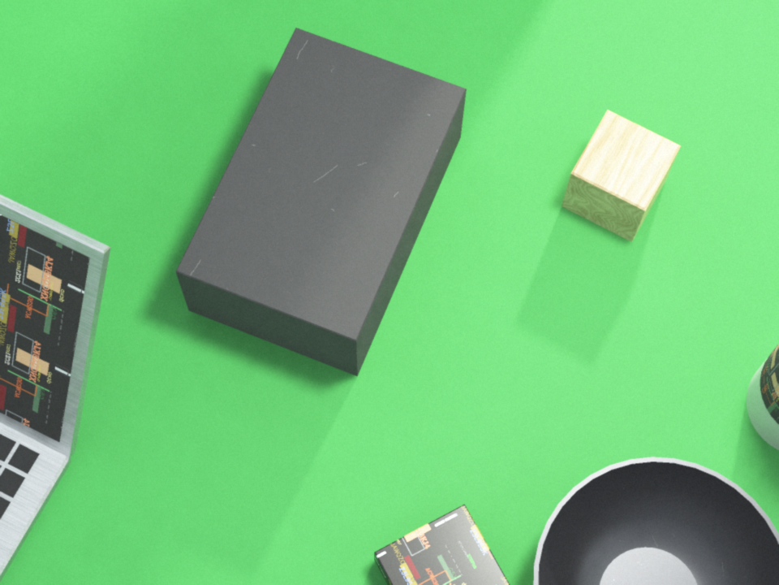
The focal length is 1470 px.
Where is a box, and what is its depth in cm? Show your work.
Pixel: (323, 201)
Endpoints: (260, 338), (381, 58)
Size in pixels = √((381 - 260)² + (338 - 58)²) = 305 px
True size ≈ 22.0 cm
Depth = focal length · true size / size in pixels = 1470 · 22.0 / 305 = 106.0 cm
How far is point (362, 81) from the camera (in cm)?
105.5
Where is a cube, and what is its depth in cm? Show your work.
Pixel: (619, 175)
Endpoints: (595, 223), (642, 128)
Size in pixels = √((642 - 595)² + (223 - 128)²) = 106 px
True size ≈ 8.0 cm
Depth = focal length · true size / size in pixels = 1470 · 8.0 / 106 = 110.9 cm
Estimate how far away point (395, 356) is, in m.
1.063
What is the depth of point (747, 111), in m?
1.138
